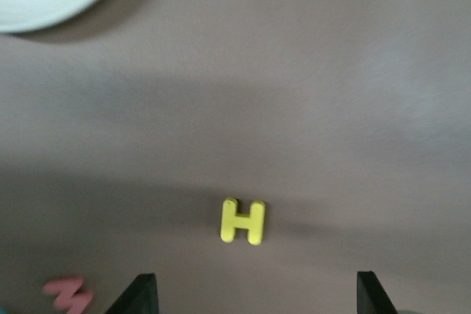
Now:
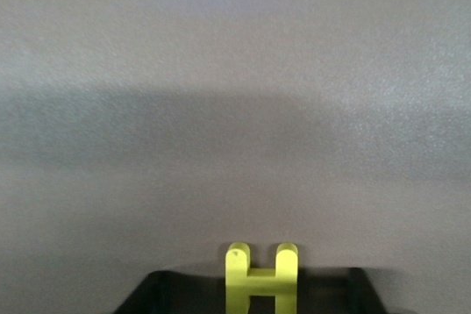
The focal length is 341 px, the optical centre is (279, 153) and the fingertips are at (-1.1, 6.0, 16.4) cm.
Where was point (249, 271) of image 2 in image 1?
[236, 214]
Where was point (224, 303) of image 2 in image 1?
[220, 230]
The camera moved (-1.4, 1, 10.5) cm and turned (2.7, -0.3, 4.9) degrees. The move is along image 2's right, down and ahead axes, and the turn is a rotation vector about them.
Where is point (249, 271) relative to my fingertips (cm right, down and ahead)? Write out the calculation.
In image 1: (236, 214)
Lens distortion: small
Corrected for the turn = (236, 214) rotated by (-2.7, 0.3, -4.9) degrees = (244, 234)
Shift in y = 234 - 271 = -37 px
Pixels from centre = 234 - 153 = 81 px
Depth = (focal length * move down - pixels from centre * move ahead) / shift = (341 * 1 - 81 * 10.5) / (-37) = (341 - 850.5) / (-37) = -509.5 / (-37) = 13.8 cm
Right of the camera = (x - centre x) * depth / focal length = (249 - 279) * 13.8 / 341 = -1.2 cm
Down from the camera = (y - centre y) * depth / focal length = (271 - 153) * 13.8 / 341 = 4.8 cm
From the fingertips = (right, down, depth) - fingertips = (-1.2, 4.8, 13.8) - (-1.1, 6.0, 16.4) = (-0.1, -1.2, -2.6) cm
Between the fingers? maybe
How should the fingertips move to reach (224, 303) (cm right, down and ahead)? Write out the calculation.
In image 1: (220, 230)
Lens distortion: small
Corrected for the turn = (220, 230) rotated by (-2.7, 0.3, -4.9) degrees = (229, 252)
Shift in y = 252 - 303 = -51 px
Pixels from centre = 252 - 153 = 99 px
Depth = (focal length * move down - pixels from centre * move ahead) / shift = (341 * 1 - 99 * 10.5) / (-51) = (341 - 1039.5) / (-51) = -698.5 / (-51) = 13.7 cm
Right of the camera = (x - centre x) * depth / focal length = (224 - 279) * 13.7 / 341 = -2.2 cm
Down from the camera = (y - centre y) * depth / focal length = (303 - 153) * 13.7 / 341 = 6.0 cm
From the fingertips = (right, down, depth) - fingertips = (-2.2, 6.0, 13.7) - (-1.1, 6.0, 16.4) = (-1.1, 0.0, -2.7) cm
Between the fingers? maybe
